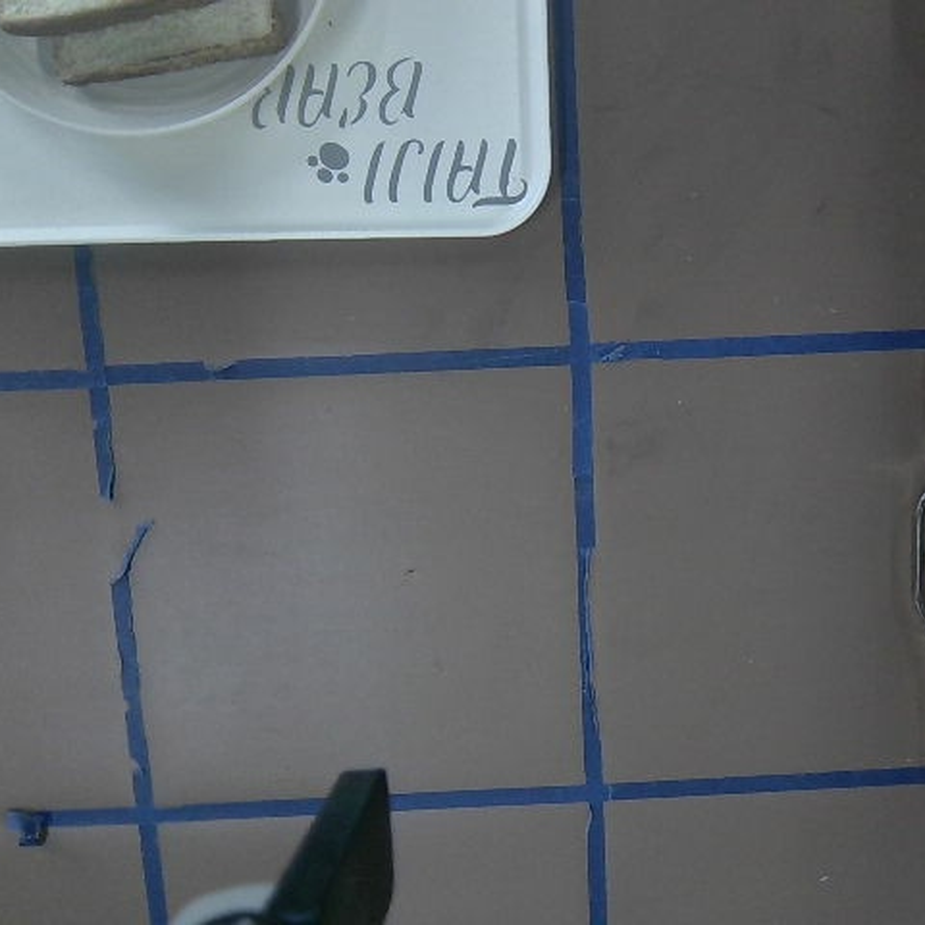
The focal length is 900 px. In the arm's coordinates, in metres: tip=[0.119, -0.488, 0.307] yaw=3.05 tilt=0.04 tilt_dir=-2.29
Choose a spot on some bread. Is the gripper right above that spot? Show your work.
Bread: at (189, 47)
Where the gripper would land: (599, 528)
Error right in the picture ≈ -0.186 m
Error up in the picture ≈ 0.234 m
Picture right, in the arm's axes = (cos(yaw), sin(yaw)) = (cos(3.05), sin(3.05)) = (-0.996, 0.091)
Picture up, in the arm's axes = (-sin(yaw), cos(yaw)) = (-0.091, -0.996)
Move = error right · picture right + error up · picture up = -0.186 · (-0.996, 0.091) + 0.234 · (-0.091, -0.996) = (0.164, -0.250) m
Target = tip + move = (0.119, -0.488) + (0.164, -0.250) = (0.283, -0.738) m
Length of the move = √(0.164² + (-0.250)²) = 0.299 m
Lined up (within 0.02 m)? 0.299 ≥ 0.02, so no
